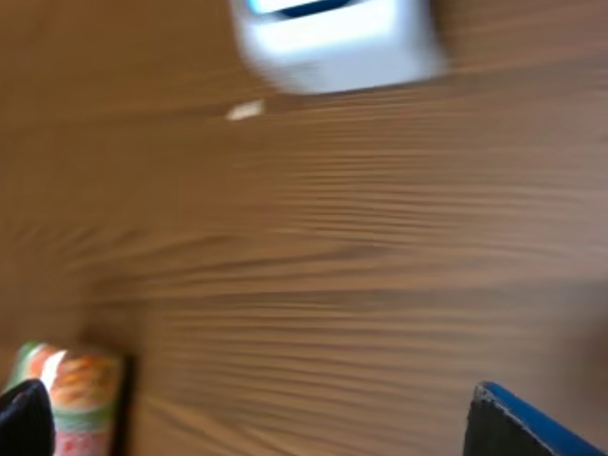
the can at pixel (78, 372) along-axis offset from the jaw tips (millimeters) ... 232
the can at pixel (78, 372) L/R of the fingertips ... left
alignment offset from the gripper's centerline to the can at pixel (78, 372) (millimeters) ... left: 122, then down: 194
